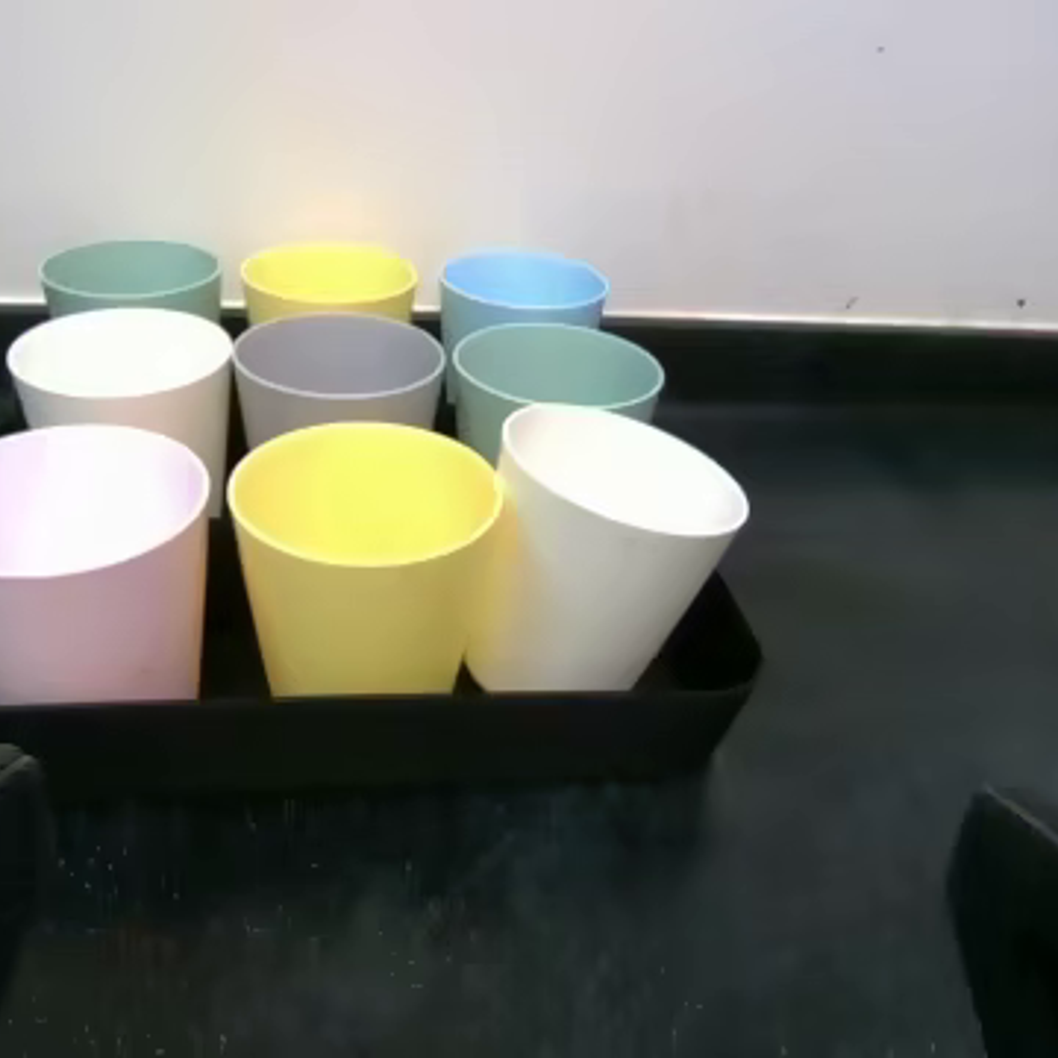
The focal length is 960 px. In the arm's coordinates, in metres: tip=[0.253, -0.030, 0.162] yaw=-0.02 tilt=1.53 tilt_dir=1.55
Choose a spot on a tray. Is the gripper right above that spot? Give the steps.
Tray: at (310, 739)
Where the gripper would land: below the picture
Error right in the picture ≈ -0.041 m
Error up in the picture ≈ 0.133 m
Picture right, in the arm's axes = (cos(yaw), sin(yaw)) = (cos(-0.02), sin(-0.02)) = (1.000, -0.020)
Picture up, in the arm's axes = (-sin(yaw), cos(yaw)) = (0.020, 1.000)
Move = error right · picture right + error up · picture up = -0.041 · (1.000, -0.020) + 0.133 · (0.020, 1.000) = (-0.038, 0.134) m
Target = tip + move = (0.253, -0.030) + (-0.038, 0.134) = (0.215, 0.104) m
Length of the move = √((-0.038)² + 0.134²) = 0.139 m
Lined up (within 0.02 m)? 0.139 ≥ 0.02, so no
